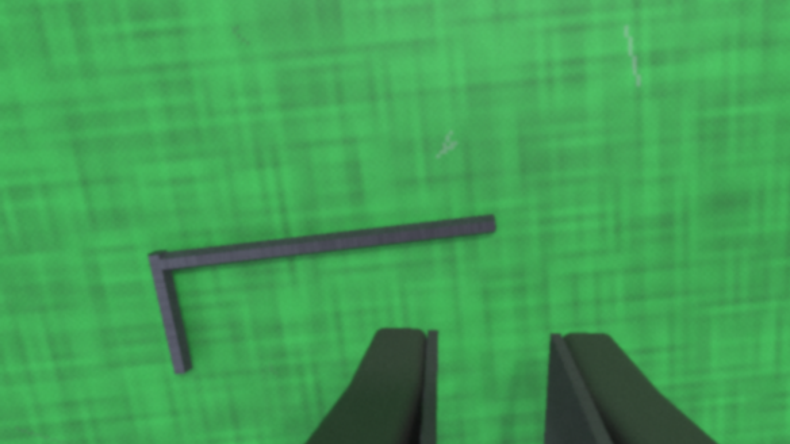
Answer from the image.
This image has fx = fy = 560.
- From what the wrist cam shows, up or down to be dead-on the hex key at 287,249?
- Up
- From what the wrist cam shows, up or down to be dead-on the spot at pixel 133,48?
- Up
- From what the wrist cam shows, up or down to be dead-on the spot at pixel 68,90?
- Up
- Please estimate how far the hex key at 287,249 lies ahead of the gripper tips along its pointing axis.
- 0.018m
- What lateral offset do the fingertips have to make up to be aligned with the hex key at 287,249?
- 0.041m to the left
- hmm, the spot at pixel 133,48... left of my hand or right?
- Left
